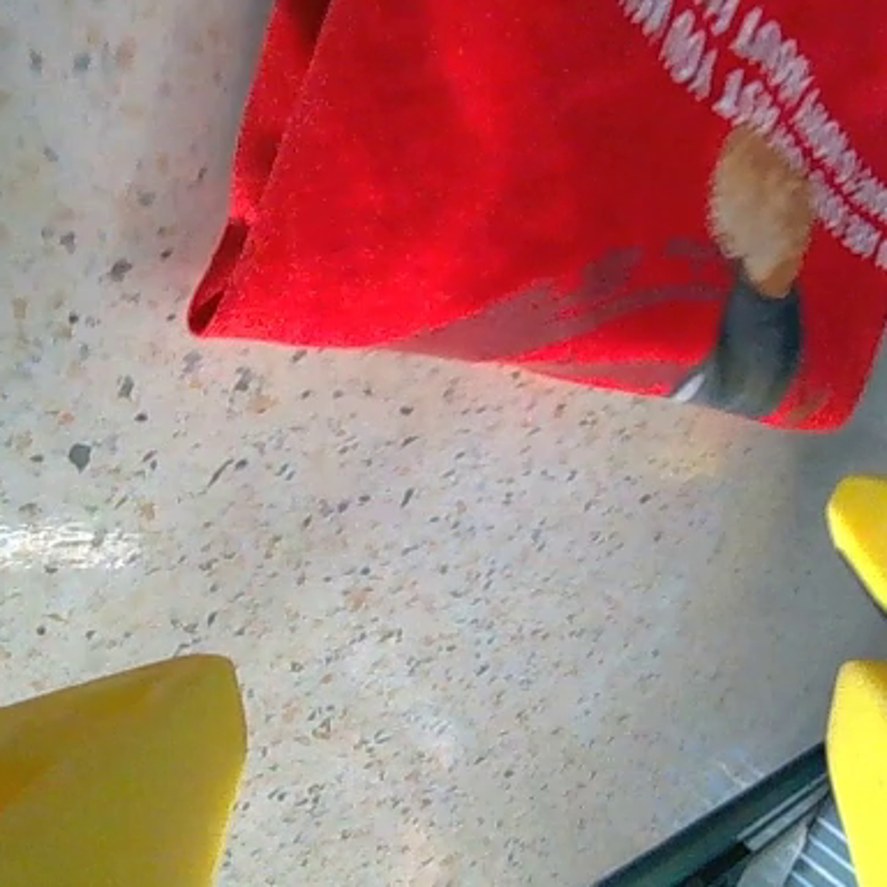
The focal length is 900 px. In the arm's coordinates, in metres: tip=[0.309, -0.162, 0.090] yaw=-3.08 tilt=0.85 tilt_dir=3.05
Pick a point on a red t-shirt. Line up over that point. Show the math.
Red t-shirt: pixel (569, 98)
Where the gripper would land: (159, 409)
Offset right in the image ≈ 0.065 m
Offset up in the image ≈ 0.038 m
Image right, in the arm's axes = (cos(yaw), sin(yaw)) = (cos(-3.08), sin(-3.08)) = (-0.998, -0.062)
Image up, in the arm's axes = (-sin(yaw), cos(yaw)) = (0.062, -0.998)
Move = offset right × image right + offset up × image up = 0.065 × (-0.998, -0.062) + 0.038 × (0.062, -0.998) = (-0.063, -0.042) m
New position = tip + move = (0.309, -0.162) + (-0.063, -0.042) = (0.246, -0.204) m
Length of the move = √((-0.063)² + (-0.042)²) = 0.076 m
Lined up before moving (within 0.02 m)? 0.076 ≥ 0.02, so no
